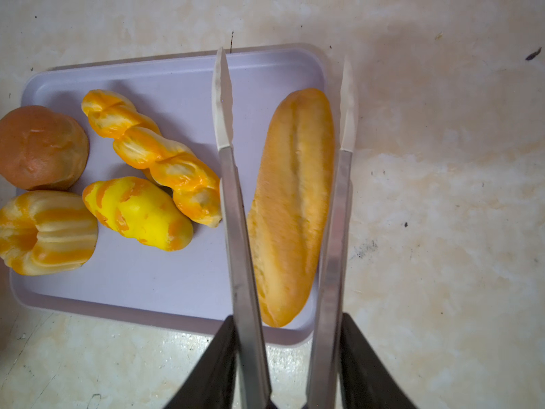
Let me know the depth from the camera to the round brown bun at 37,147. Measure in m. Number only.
0.25
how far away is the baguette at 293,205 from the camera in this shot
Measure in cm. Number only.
18
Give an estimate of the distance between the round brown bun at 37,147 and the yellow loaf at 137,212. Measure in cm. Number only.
13
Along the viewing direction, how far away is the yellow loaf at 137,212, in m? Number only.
0.23
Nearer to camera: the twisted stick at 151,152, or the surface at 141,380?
twisted stick at 151,152
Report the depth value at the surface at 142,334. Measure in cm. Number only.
27
